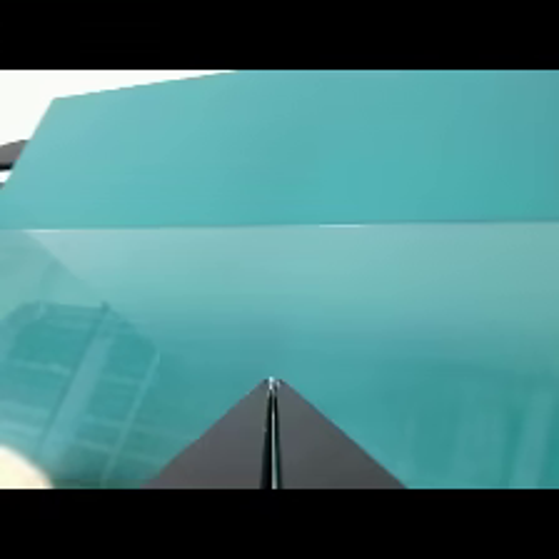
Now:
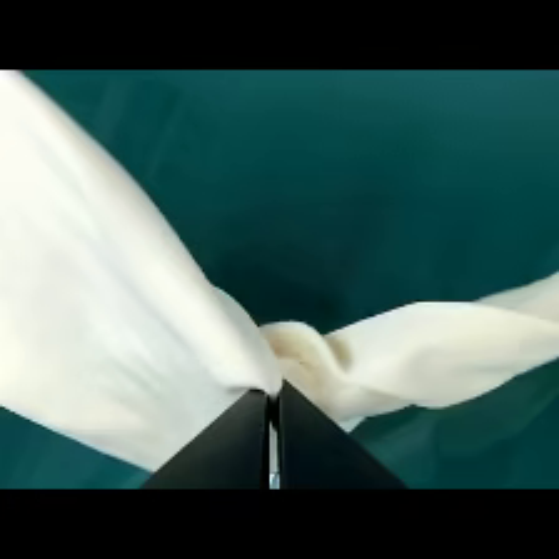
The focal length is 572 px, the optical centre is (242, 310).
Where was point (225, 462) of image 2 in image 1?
on the gripper
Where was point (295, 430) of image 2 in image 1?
on the gripper
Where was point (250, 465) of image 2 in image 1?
on the gripper
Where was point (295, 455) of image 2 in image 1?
on the gripper
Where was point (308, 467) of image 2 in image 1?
on the gripper
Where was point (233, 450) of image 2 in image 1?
on the gripper
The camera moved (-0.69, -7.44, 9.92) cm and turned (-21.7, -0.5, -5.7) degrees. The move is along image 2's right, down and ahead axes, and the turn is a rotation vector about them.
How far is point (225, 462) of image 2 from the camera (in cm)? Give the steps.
Same point in image 1: it moves with the camera, so can't triangulate
Estimated depth ≈ 11.4 cm
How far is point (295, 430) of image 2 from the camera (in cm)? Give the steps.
Same point in image 1: it moves with the camera, so can't triangulate
Estimated depth ≈ 13.3 cm
